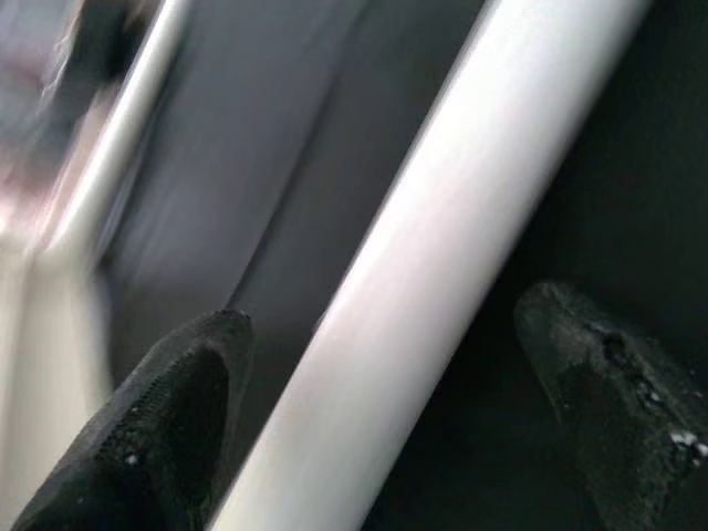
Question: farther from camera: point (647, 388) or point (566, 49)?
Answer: point (566, 49)

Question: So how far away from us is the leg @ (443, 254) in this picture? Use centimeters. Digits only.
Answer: 10.0

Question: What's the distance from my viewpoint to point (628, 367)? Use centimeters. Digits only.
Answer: 6.8

